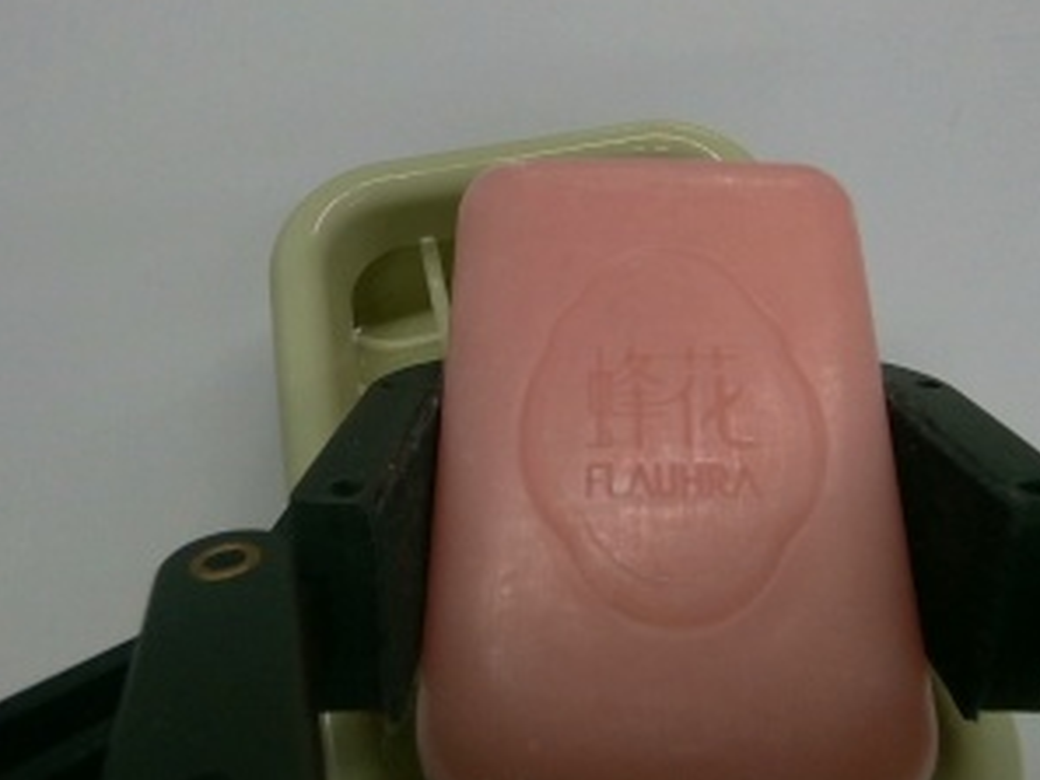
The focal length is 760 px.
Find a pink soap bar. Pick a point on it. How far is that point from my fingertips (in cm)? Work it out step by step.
Where the fingertips would meet: at (635, 425), depth ≈ 11.4 cm
Pink soap bar: at (677, 638), depth ≈ 7.2 cm
Forward = object depth - fingertip depth = 7.2 - 11.4 = -4.2 cm
Right of the fingertips ≈ 0.0 cm
Down from the fingertips ≈ 1.7 cm
Straight-line distance = √(forward² + right² + down²) = √((-4.2)² + 0.0² + 1.7²) = 4.5 cm
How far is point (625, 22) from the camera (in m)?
0.188
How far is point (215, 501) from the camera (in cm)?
13.3
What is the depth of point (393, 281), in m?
0.135
